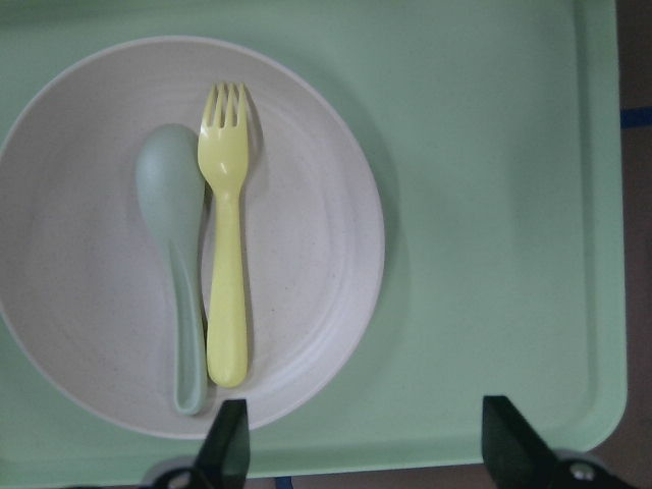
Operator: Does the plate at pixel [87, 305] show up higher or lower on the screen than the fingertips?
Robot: The plate at pixel [87, 305] is higher in the camera image.
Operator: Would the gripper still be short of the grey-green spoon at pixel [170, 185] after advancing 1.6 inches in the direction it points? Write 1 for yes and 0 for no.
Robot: 1
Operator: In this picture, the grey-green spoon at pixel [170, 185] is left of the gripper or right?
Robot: Easy: left.
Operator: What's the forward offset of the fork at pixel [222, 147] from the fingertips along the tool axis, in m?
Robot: The fork at pixel [222, 147]: 0.08 metres.
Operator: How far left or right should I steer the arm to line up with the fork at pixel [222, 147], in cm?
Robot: For the fork at pixel [222, 147]: 7 centimetres left.
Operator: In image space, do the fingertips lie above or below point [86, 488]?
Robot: In the camera image, the fingertips are above point [86, 488].
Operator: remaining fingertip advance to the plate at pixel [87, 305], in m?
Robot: The plate at pixel [87, 305]: 0.10 metres.
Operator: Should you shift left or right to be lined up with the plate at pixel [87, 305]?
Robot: Left, as far as I can tell.
